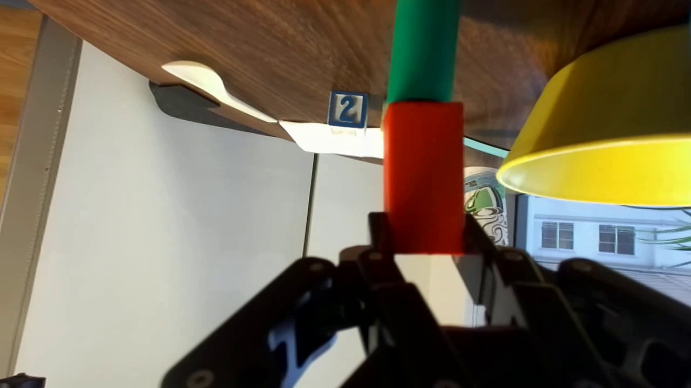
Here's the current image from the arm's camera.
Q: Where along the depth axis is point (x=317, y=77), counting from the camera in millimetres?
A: Roughly 298 mm
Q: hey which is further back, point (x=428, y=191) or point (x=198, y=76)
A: Point (x=198, y=76)
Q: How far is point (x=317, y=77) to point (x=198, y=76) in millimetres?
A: Roughly 91 mm
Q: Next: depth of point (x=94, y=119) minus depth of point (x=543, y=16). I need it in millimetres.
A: Roughly 1302 mm
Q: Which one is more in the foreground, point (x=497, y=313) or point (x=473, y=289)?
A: Point (x=497, y=313)
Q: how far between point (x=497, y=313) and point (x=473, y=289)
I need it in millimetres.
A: Roughly 25 mm
